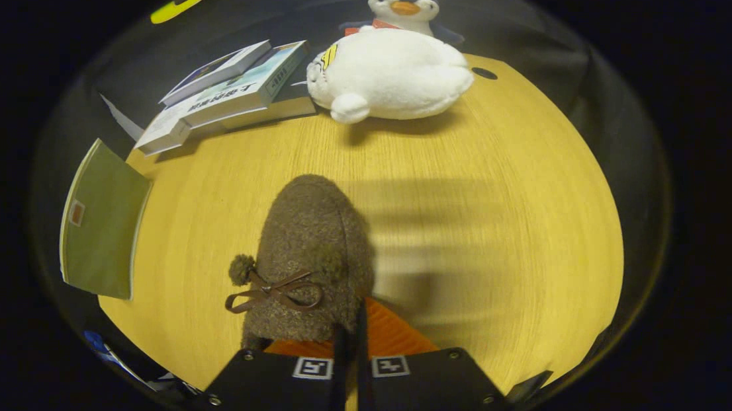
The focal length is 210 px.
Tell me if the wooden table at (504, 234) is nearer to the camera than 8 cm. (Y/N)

N

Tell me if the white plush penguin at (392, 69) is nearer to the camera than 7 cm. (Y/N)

N

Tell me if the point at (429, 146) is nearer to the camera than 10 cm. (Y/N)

N

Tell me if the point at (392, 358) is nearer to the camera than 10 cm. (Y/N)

Y

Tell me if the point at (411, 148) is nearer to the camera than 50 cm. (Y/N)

Y

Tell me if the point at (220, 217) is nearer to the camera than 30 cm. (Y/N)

Y

